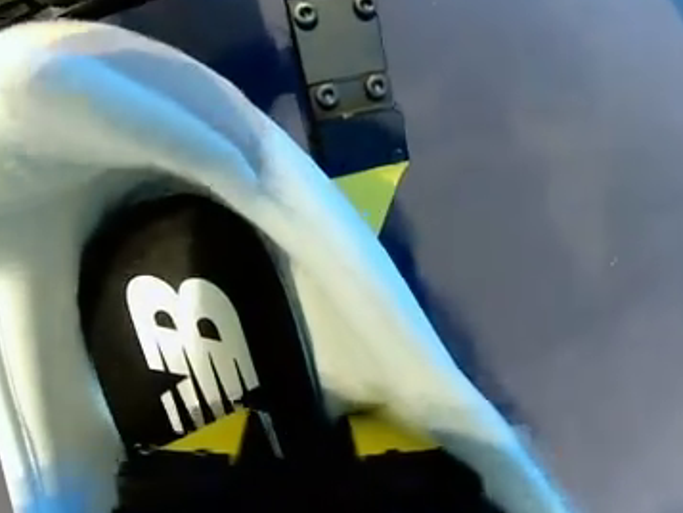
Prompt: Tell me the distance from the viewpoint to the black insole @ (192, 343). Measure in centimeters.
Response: Looks like 9.7 centimeters.

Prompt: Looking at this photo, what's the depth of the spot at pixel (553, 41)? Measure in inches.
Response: It's about 6.4 inches away.

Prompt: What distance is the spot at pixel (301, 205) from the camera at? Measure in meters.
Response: About 0.066 meters from the camera.

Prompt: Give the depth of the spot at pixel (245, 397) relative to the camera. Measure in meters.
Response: Maybe 0.100 meters.

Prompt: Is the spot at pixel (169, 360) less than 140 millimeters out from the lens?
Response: Yes.

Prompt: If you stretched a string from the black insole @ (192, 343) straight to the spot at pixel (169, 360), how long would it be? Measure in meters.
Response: It comes to 0.008 meters.

